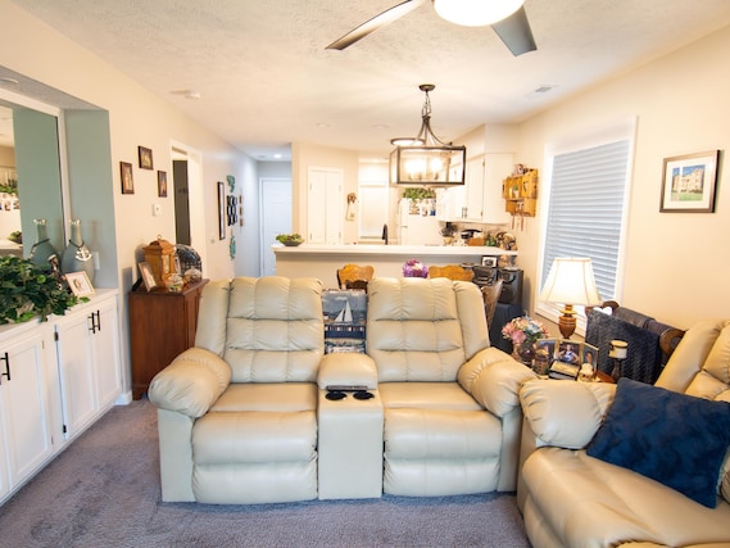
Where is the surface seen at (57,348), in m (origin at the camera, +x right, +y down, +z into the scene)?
(-1.83, 0.44, 2.54)

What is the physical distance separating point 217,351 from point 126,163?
1.79 meters

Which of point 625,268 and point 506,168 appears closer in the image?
point 625,268

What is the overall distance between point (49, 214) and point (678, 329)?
4.21 meters

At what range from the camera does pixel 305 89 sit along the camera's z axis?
145 inches

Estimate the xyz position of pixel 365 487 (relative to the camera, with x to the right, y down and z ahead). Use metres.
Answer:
(0.00, 1.10, 2.22)

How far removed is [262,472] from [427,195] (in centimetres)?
620

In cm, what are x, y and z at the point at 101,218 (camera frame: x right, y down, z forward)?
(-195, -41, 317)

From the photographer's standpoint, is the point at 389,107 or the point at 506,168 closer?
the point at 389,107

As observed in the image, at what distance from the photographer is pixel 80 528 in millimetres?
2029

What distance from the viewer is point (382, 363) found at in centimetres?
271

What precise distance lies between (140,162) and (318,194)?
3.63 m

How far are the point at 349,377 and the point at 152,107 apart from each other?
308 cm

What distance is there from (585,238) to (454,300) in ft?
5.47

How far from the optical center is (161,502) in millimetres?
2211

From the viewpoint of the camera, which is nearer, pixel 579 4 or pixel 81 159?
pixel 579 4

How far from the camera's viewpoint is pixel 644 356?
2611 millimetres

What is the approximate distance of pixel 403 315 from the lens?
284 cm

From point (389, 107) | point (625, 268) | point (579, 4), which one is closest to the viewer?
point (579, 4)

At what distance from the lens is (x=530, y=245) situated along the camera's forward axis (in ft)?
15.4

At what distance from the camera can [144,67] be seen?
3125 millimetres

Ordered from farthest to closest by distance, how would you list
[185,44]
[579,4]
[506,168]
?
[506,168] > [185,44] > [579,4]

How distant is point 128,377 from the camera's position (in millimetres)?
3440
